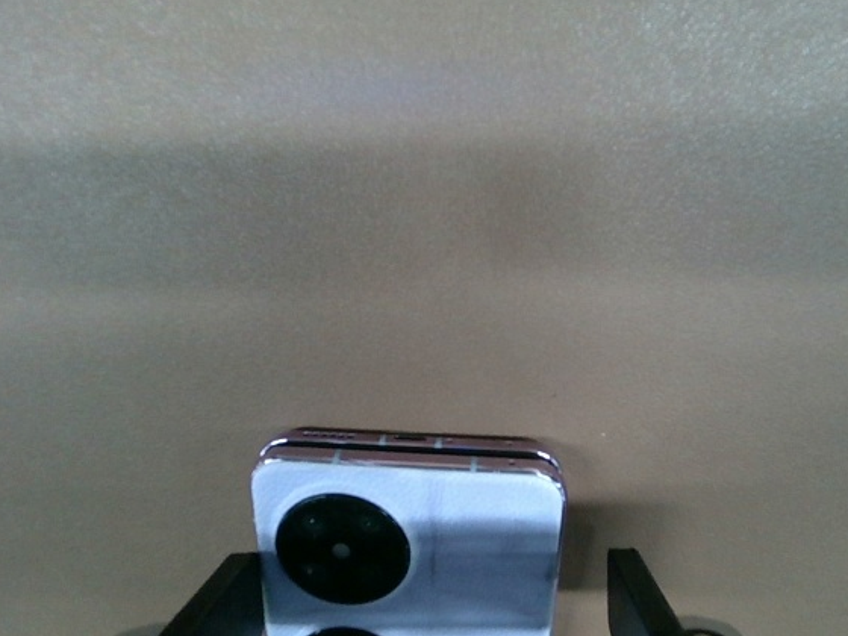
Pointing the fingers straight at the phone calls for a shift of 0.1 inches left and 0.7 inches up.
